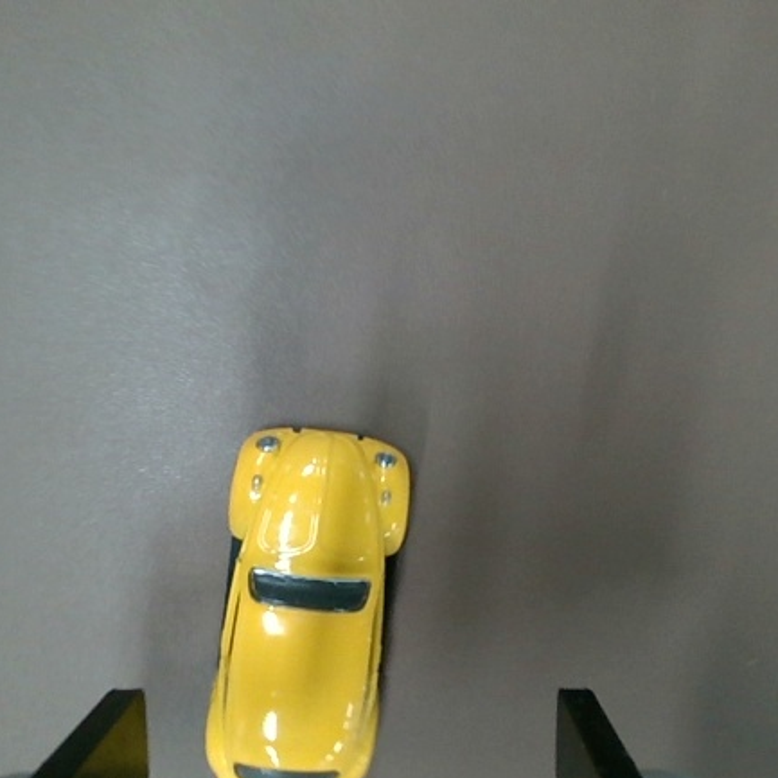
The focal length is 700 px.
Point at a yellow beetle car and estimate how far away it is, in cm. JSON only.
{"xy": [317, 507], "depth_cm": 17.3}
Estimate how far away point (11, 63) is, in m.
0.183
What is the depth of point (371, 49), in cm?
19.2
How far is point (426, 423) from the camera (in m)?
0.203
